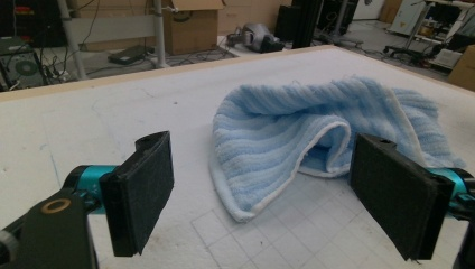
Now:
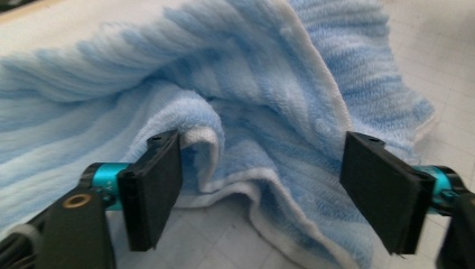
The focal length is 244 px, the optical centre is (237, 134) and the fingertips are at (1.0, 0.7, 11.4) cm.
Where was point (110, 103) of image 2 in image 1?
[273, 119]
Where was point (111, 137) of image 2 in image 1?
[274, 135]
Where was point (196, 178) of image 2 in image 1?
[325, 162]
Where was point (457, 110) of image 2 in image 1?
out of view
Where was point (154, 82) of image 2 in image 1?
[302, 113]
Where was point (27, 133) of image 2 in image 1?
[236, 122]
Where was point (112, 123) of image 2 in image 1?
[274, 129]
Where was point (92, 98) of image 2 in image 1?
[268, 114]
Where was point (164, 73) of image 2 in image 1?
[308, 110]
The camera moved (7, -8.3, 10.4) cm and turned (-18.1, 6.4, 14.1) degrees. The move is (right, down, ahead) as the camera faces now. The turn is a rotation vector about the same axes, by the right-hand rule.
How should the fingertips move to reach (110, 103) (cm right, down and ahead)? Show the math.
Match in image 1: (273, 119)
Lens distortion: small
With the camera's turn undone = (273, 119) rotated by (18.1, -6.4, -14.1) degrees = (232, 33)
Shift in x = 232 - 110 = 122 px
Pixels from centre = 232 - 237 = -5 px
Depth = (focal length * move right - pixels from centre * move ahead) / shift = (244 * 7 - (-5) * 10.4) / 122 = (1708 - (-52)) / 122 = 1760 / 122 = 14.4 cm
Right of the camera = (x - centre x) * depth / focal length = (110 - 237) * 14.4 / 244 = -7.5 cm
Down from the camera = (y - centre y) * depth / focal length = (103 - 134) * 14.4 / 244 = -1.8 cm
From the fingertips = (right, down, depth) - fingertips = (-7.5, -1.8, 14.4) - (1.0, 0.7, 11.4) = (-8.5, -2.5, 3.0) cm
Between the fingers? no
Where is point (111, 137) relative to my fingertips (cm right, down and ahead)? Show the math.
Match in image 1: (274, 135)
Lens distortion: small
With the camera's turn undone = (274, 135) rotated by (18.1, -6.4, -14.1) degrees = (237, 50)
Shift in x = 237 - 111 = 126 px
Pixels from centre = 237 - 237 = 0 px
Depth = (focal length * move right - pixels from centre * move ahead) / shift = (244 * 7 - 0 * 10.4) / 126 = (1708 - 0) / 126 = 1708 / 126 = 13.6 cm
Right of the camera = (x - centre x) * depth / focal length = (111 - 237) * 13.6 / 244 = -7.0 cm
Down from the camera = (y - centre y) * depth / focal length = (137 - 134) * 13.6 / 244 = 0.2 cm
From the fingertips = (right, down, depth) - fingertips = (-7.0, 0.2, 13.6) - (1.0, 0.7, 11.4) = (-8.0, -0.5, 2.2) cm
Between the fingers? no
